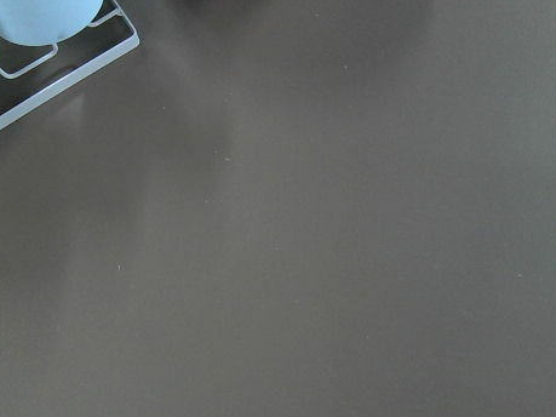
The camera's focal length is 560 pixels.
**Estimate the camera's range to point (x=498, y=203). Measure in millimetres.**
Maybe 421 millimetres.

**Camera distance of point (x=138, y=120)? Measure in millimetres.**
Looks like 423 millimetres.

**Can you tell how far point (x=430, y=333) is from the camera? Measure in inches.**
Estimated at 16 inches.

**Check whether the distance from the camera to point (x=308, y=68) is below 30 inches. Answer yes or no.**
yes

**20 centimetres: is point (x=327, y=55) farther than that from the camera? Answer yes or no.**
yes

